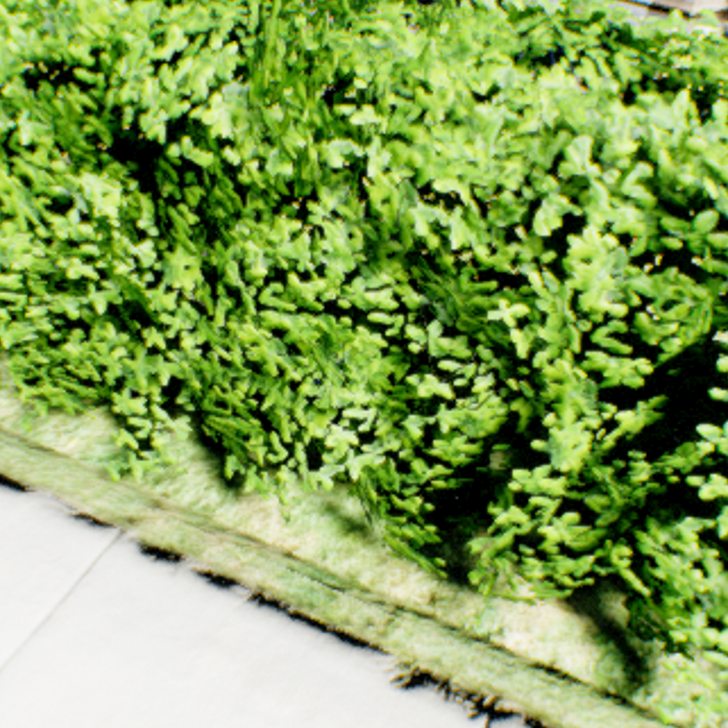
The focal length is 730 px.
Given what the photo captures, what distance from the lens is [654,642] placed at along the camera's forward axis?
3291mm

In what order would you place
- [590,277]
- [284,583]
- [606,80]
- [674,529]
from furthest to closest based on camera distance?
[284,583] > [674,529] > [590,277] > [606,80]

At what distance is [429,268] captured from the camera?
2567 mm

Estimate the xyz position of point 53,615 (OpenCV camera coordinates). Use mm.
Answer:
(-1298, 1050, 2940)

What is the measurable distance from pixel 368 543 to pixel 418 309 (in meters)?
1.30

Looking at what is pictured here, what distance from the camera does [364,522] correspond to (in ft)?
12.0

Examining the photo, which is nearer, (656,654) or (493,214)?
(493,214)

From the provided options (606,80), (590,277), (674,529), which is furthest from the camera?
(674,529)

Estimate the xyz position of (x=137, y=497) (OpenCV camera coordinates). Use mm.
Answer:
(-1123, 662, 3507)

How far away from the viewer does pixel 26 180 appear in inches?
130

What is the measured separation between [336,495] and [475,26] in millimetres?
2278

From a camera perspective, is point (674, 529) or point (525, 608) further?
point (525, 608)

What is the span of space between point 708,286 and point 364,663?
192 centimetres

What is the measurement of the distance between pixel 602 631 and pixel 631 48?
8.11ft

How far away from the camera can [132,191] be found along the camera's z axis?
3010mm

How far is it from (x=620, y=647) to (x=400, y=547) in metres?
1.08

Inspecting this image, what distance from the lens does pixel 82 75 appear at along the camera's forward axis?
8.58 ft

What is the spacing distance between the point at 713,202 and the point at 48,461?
10.3ft

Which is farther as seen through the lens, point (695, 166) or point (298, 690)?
point (298, 690)

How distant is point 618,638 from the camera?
329cm

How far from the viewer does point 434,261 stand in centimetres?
243

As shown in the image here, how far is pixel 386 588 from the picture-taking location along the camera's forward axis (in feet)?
11.0

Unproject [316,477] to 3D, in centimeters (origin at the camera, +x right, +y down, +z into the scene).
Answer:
(-21, 48, 302)
